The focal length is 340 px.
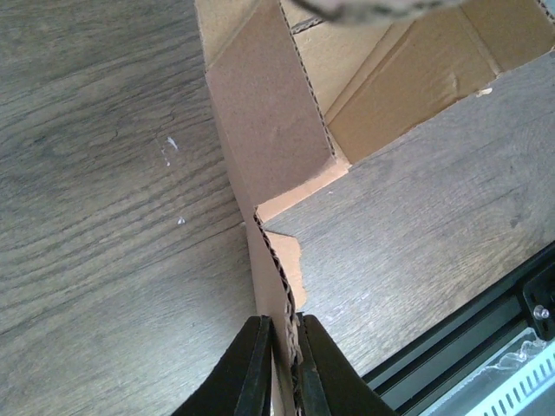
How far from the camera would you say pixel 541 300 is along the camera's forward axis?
1.192ft

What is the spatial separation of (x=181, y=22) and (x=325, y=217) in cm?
20.7

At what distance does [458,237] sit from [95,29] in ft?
1.247

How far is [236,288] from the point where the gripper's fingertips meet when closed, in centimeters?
19.5

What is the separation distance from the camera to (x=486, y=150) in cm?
36.5

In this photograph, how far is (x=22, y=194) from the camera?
0.244 metres

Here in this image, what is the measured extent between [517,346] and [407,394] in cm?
13.8

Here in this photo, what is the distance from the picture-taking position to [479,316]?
352 millimetres

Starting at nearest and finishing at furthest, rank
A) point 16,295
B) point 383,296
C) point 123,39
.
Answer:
point 16,295, point 123,39, point 383,296

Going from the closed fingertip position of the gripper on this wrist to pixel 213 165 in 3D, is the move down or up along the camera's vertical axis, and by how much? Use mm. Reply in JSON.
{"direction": "up", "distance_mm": 73}

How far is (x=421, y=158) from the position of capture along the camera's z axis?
13.45 inches

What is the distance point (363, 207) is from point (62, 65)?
275 millimetres

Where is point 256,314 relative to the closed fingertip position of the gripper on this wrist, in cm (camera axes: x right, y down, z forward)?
(-2.2, 5.3, 19.2)

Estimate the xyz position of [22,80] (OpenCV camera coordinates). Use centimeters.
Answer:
(-19.1, -9.7, 24.8)

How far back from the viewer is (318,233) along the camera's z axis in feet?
1.007

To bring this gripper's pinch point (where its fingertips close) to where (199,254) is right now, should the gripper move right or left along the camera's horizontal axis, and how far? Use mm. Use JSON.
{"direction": "left", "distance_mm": 67}

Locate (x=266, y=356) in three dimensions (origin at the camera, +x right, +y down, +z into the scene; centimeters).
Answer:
(-0.3, 3.2, 7.4)

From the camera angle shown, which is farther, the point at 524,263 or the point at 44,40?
the point at 524,263

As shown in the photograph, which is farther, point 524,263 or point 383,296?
point 524,263

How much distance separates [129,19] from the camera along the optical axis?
27.1cm

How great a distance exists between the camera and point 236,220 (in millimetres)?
287

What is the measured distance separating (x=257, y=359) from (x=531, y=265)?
0.417 m

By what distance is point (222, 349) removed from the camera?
0.279 meters

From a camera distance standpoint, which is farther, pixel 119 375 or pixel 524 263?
pixel 524 263

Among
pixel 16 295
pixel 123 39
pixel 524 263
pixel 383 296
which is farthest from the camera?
pixel 524 263

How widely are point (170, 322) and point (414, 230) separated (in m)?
0.240

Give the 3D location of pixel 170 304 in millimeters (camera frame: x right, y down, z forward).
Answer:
(-88, 74, 269)
